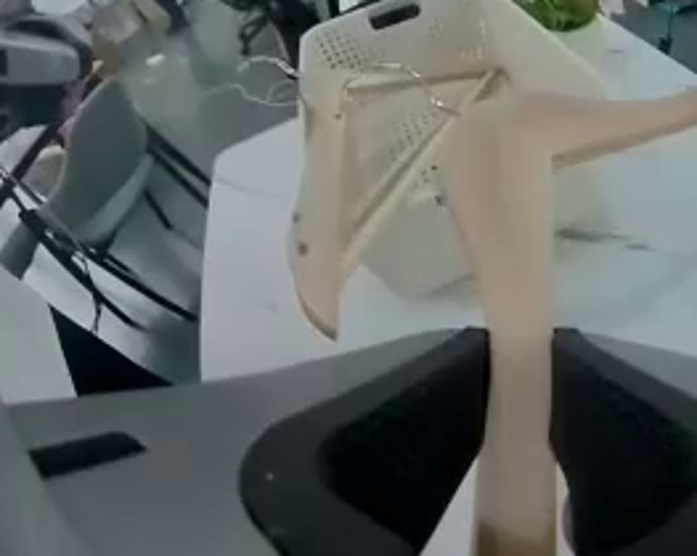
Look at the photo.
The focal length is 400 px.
range to point [608, 279]: 0.31 m
point [640, 385] depth from viewpoint: 0.07 m
more remote of point [178, 348] and point [226, 35]: Point [226, 35]
point [237, 292] depth value: 0.51 m
measured depth of point [192, 72]: 2.99 m
point [290, 91] depth value: 2.24 m
